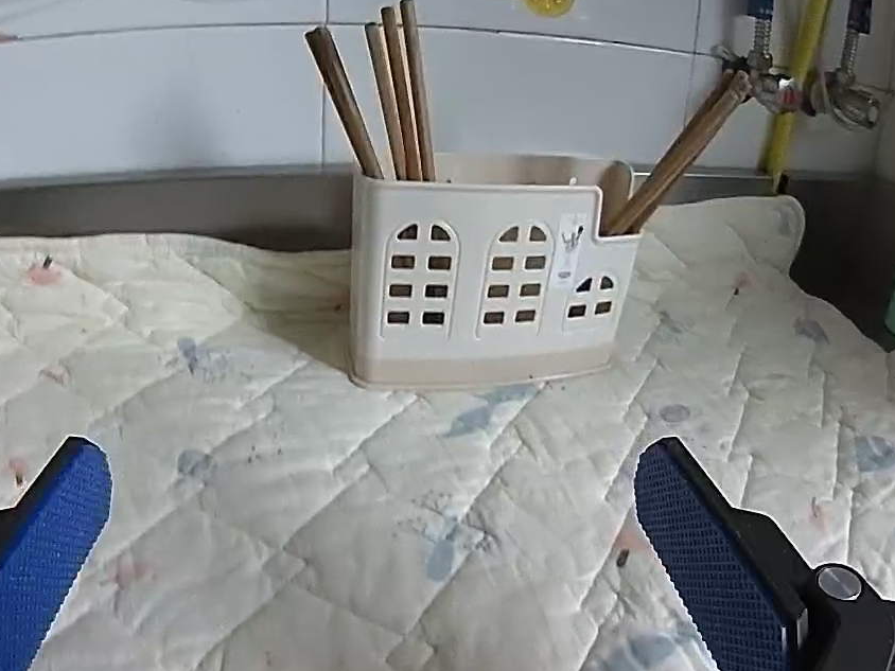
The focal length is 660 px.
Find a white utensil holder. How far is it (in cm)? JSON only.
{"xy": [486, 274], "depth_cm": 39.9}
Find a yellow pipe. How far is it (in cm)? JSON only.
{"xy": [810, 30], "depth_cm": 50.1}
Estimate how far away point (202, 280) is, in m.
0.47
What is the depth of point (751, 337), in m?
0.49
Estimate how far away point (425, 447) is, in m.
0.37
